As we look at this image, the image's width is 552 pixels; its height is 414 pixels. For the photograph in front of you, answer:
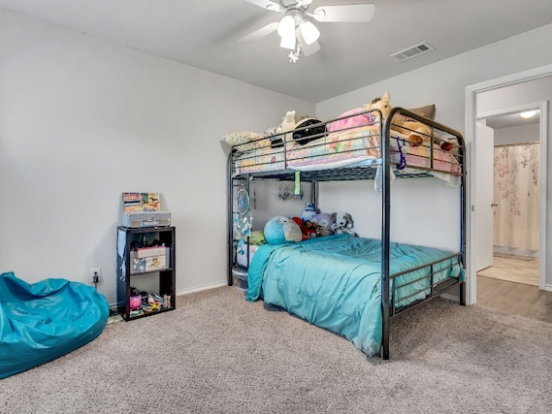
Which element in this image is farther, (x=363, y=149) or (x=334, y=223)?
(x=334, y=223)

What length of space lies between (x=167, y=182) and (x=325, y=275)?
1.79m

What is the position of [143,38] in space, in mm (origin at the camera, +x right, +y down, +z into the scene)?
(-1131, -1442, 2571)

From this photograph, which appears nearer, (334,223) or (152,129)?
(152,129)

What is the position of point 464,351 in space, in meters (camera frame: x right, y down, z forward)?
(1.23, 0.95, 1.90)

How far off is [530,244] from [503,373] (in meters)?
4.29

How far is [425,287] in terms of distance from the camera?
223cm

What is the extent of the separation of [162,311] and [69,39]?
2383 millimetres

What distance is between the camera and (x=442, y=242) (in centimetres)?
293

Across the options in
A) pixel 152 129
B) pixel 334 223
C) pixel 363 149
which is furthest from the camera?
pixel 334 223

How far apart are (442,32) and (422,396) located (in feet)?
8.64

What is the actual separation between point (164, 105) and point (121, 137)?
0.52 metres

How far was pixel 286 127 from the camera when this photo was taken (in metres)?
2.78

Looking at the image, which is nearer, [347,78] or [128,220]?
[128,220]

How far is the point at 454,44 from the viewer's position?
8.43ft

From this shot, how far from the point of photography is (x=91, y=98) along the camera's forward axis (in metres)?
2.57

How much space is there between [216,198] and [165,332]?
1499mm

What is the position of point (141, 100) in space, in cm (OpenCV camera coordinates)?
(-125, -100, 281)

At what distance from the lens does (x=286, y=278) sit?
2534mm

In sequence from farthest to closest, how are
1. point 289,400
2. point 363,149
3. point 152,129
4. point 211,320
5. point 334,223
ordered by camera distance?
point 334,223, point 152,129, point 211,320, point 363,149, point 289,400

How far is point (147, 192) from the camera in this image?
2.85 meters

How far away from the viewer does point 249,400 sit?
1.47 meters

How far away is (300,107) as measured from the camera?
13.5 feet
